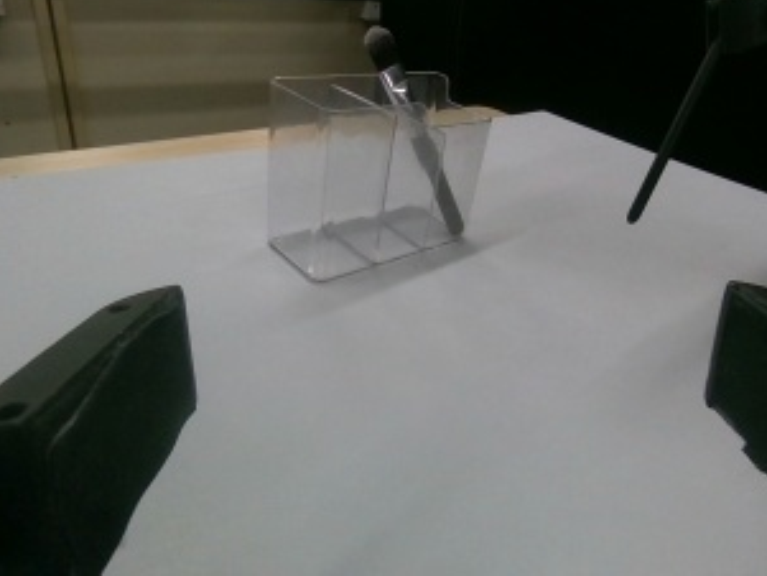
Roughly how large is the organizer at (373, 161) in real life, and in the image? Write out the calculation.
True size ≈ 13.1 cm
Edges: (268, 177), (477, 177)
Apparent size = 477 − 268 = 209 px
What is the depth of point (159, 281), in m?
0.29
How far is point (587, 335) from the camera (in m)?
0.31
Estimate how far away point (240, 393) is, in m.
0.23
